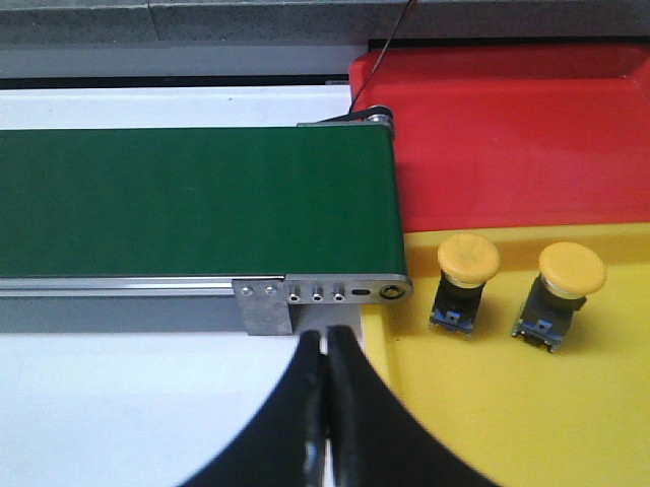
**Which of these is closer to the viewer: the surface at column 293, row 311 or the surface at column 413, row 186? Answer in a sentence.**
That's the surface at column 293, row 311.

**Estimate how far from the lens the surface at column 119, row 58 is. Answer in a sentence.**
Its depth is about 554 millimeters.

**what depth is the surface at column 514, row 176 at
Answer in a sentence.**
The depth is 461 millimeters.

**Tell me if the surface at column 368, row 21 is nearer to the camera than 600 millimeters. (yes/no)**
Yes.

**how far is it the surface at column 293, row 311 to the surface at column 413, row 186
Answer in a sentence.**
That's roughly 169 millimeters.

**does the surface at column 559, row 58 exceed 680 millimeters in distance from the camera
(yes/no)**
No.

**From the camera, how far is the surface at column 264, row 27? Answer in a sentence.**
It's 509 millimeters away.

